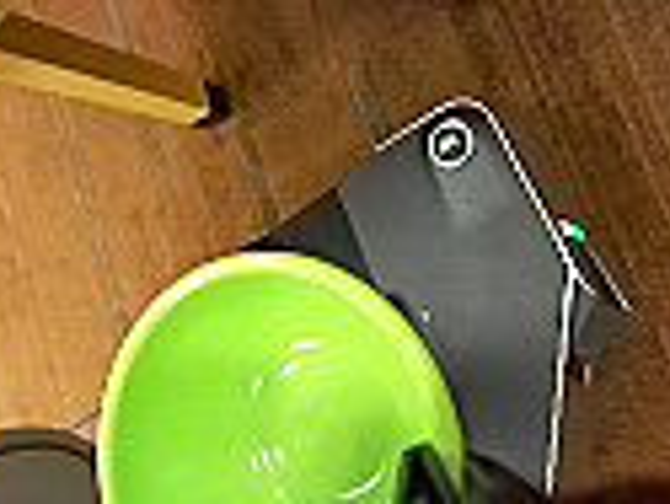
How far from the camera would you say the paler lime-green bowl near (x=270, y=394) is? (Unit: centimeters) 18.3 centimetres
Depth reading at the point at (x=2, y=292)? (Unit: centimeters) 177.5 centimetres
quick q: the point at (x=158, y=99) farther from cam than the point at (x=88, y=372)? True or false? false
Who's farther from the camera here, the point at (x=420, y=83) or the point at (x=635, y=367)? the point at (x=420, y=83)
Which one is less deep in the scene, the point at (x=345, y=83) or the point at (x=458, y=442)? the point at (x=458, y=442)
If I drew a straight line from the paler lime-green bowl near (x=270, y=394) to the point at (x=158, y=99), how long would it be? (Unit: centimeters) 92.0 centimetres
